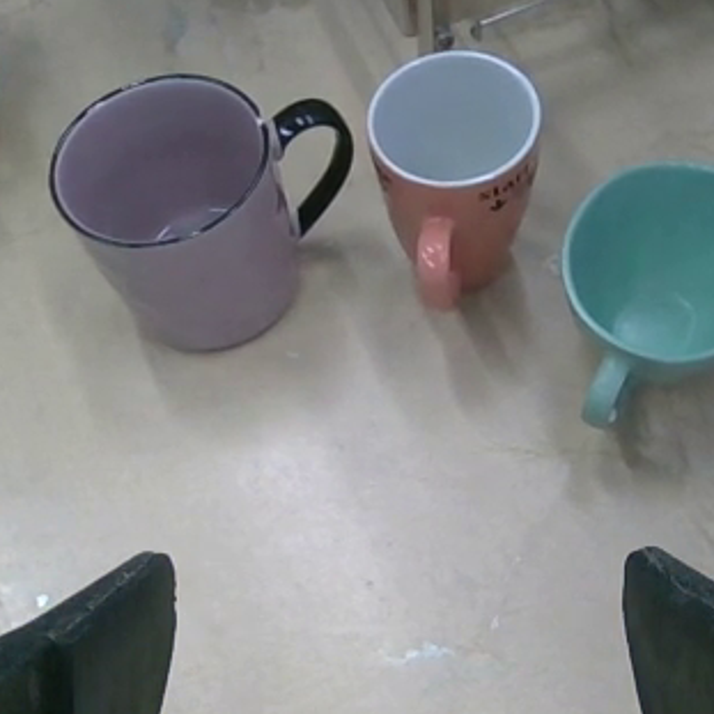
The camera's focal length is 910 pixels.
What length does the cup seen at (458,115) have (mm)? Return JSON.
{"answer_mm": 97}
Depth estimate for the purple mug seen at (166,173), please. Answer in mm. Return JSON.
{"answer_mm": 406}
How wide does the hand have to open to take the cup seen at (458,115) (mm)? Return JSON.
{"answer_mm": 60}
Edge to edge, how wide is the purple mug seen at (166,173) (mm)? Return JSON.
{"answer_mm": 103}
